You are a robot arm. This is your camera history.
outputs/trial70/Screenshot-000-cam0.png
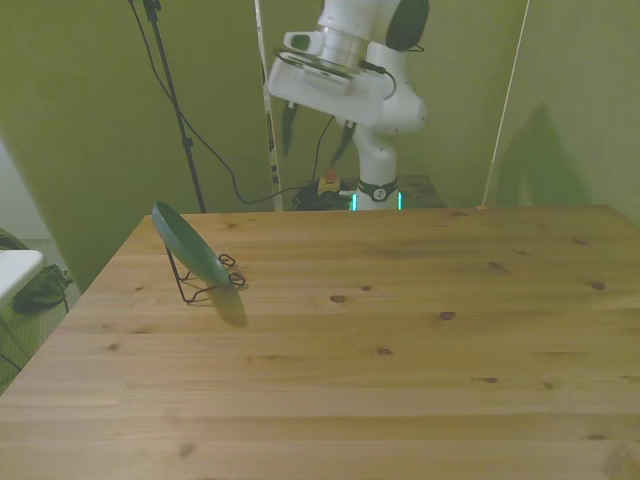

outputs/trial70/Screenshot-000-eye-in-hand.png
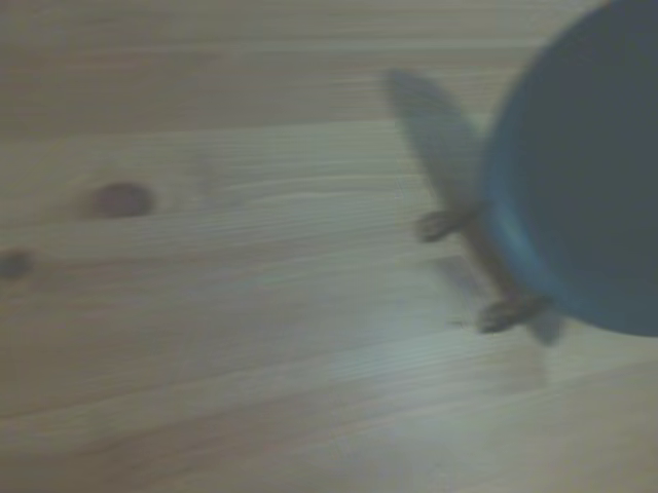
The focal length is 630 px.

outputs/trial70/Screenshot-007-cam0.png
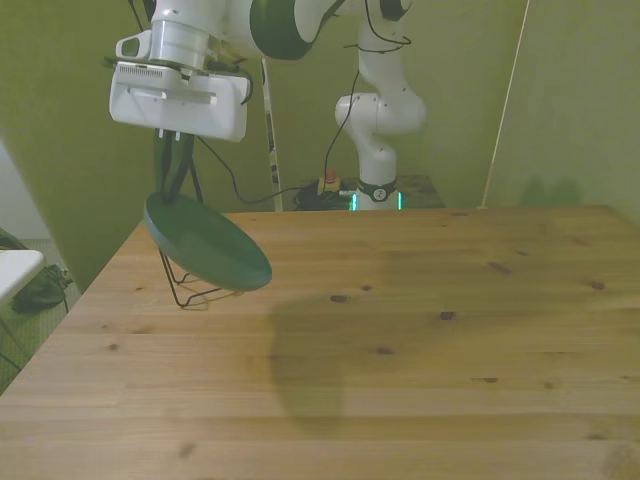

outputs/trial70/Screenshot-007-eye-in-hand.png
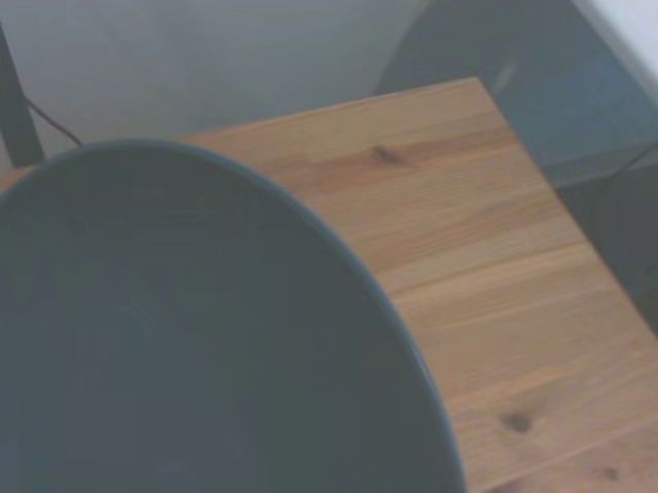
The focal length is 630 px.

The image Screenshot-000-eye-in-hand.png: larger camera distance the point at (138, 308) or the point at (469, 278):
The point at (469, 278).
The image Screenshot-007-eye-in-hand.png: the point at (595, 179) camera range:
57.2 inches.
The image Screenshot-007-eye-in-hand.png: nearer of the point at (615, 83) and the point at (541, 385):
The point at (541, 385).
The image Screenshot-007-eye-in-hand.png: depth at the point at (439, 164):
19.8 inches.
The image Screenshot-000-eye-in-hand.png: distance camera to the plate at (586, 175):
14.3 inches.
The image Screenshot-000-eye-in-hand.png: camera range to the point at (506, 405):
15.2 inches.
